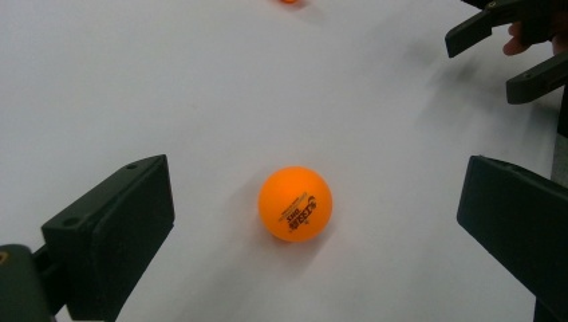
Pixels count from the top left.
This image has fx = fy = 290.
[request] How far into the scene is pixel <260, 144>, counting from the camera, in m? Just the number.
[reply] 0.203
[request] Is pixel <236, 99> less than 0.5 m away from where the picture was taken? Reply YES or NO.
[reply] YES.
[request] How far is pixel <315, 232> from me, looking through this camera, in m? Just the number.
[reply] 0.148
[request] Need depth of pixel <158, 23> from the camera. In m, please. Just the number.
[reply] 0.260
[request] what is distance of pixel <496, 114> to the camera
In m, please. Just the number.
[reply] 0.272
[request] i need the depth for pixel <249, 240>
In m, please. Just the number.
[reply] 0.163
